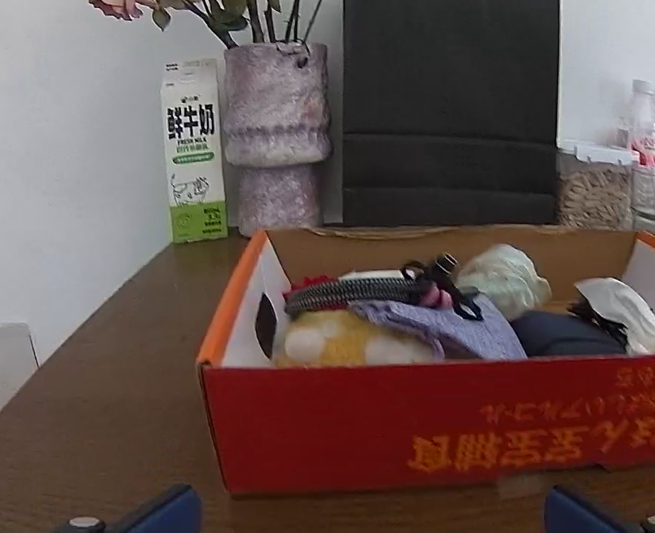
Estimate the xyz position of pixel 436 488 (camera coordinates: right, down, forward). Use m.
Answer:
(0.051, 0.104, 0.237)

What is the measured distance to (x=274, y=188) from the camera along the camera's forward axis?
2.146 feet

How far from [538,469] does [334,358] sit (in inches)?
4.61

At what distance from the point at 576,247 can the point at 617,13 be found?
0.453 meters

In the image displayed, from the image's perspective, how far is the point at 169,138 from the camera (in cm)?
64.8

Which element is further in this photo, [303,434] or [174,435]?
[174,435]

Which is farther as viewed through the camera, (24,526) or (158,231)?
(158,231)

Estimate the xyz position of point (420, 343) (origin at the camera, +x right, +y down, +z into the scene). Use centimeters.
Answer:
(4.5, 3.7, 25.6)

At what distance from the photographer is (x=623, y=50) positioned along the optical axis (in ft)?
2.127

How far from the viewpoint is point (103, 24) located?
700 millimetres

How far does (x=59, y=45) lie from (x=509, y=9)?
634mm

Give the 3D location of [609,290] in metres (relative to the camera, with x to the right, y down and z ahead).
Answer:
(0.156, 0.009, 0.273)

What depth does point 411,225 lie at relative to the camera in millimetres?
644

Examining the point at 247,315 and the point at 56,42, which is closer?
the point at 247,315

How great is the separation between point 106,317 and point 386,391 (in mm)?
339

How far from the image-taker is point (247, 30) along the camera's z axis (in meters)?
0.630

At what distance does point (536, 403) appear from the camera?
216mm

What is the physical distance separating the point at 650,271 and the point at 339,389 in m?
0.328

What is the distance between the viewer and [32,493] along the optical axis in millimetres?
241

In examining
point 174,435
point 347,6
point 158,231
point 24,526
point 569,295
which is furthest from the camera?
point 158,231

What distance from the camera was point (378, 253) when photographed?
0.434m

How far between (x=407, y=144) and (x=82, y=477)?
0.498 metres

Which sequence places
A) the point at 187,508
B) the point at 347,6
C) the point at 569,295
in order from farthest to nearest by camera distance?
the point at 347,6 → the point at 569,295 → the point at 187,508
